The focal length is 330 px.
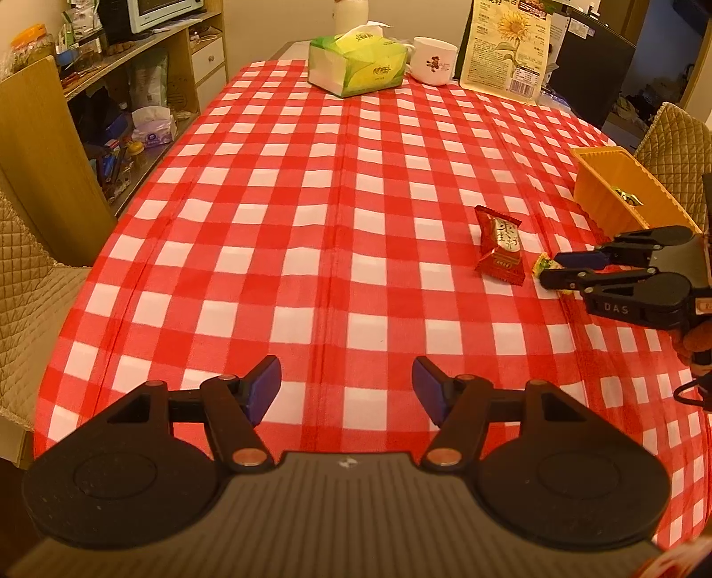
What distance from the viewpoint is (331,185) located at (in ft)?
1.056

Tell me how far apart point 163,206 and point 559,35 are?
1187 mm

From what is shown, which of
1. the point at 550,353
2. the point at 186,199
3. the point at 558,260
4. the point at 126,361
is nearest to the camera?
the point at 126,361

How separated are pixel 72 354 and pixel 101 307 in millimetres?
47

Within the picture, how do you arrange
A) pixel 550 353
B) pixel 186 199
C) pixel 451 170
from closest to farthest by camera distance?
pixel 550 353 < pixel 186 199 < pixel 451 170

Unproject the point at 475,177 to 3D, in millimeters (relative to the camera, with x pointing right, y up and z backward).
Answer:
(151, 123, -358)

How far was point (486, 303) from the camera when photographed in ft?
0.834

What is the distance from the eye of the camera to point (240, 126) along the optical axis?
0.389 metres

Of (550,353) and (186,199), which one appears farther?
(186,199)

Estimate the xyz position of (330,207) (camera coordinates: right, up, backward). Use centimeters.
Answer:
(-1.6, 6.8, -30.2)

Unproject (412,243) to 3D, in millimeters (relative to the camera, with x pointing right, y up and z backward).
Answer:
(57, 33, -286)

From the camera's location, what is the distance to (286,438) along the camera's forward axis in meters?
0.184

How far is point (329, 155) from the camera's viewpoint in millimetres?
353

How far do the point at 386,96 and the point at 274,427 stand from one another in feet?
1.613

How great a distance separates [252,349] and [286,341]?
24 mm

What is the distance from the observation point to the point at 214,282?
0.245 meters

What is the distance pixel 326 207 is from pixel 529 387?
0.819ft

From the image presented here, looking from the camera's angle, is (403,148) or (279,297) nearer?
(279,297)

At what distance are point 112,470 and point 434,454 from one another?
0.218 ft

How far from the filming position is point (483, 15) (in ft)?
1.494

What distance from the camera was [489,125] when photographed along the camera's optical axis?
448 millimetres

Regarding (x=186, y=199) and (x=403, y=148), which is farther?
(x=403, y=148)

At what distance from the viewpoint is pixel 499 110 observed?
0.502 m
